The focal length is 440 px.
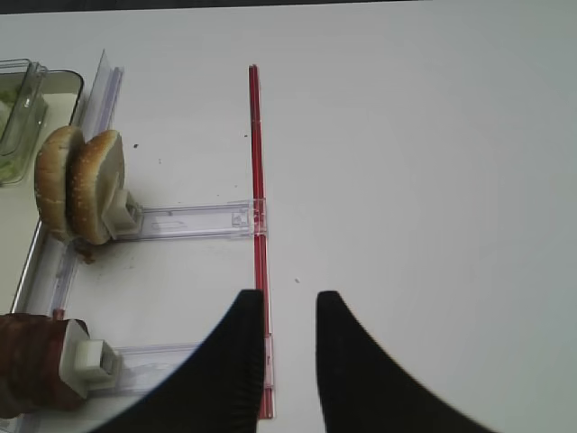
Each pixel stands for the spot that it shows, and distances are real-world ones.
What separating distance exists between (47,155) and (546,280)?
35.4 cm

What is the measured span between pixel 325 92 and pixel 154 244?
22.9 cm

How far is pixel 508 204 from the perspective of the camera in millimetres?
369

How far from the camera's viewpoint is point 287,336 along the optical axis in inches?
11.79

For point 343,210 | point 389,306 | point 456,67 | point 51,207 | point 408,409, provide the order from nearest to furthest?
point 408,409 < point 51,207 < point 389,306 < point 343,210 < point 456,67

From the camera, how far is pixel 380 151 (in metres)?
0.402

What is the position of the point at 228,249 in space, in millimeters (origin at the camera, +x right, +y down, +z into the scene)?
(-49, 36, 341)

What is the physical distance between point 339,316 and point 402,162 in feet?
1.029

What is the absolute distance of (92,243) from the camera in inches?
12.13

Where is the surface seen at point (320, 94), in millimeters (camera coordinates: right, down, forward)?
(30, -110, 447)

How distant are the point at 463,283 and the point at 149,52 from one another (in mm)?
390

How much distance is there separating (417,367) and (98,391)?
0.205 m

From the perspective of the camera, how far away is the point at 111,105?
43.0cm

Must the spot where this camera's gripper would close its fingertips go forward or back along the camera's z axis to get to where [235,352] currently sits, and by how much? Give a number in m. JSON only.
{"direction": "back", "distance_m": 0.037}

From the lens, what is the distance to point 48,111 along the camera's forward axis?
424mm

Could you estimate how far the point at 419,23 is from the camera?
0.519 m

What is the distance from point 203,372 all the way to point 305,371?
225 millimetres

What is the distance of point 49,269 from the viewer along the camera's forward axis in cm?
32.8

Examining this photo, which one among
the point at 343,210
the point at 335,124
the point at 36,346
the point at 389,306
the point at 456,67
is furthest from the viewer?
the point at 456,67

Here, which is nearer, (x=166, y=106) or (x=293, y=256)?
(x=293, y=256)

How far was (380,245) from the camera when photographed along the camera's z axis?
13.48 inches

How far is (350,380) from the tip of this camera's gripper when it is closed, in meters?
0.049

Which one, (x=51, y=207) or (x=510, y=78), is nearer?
(x=51, y=207)

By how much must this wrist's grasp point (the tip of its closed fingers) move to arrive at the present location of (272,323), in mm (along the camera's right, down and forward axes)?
(-12, 58, 181)

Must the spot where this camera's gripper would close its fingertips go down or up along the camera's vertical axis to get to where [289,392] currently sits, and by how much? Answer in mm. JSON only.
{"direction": "down", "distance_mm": 95}

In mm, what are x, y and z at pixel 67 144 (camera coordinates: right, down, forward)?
(-142, -37, 281)

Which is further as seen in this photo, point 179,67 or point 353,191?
point 179,67
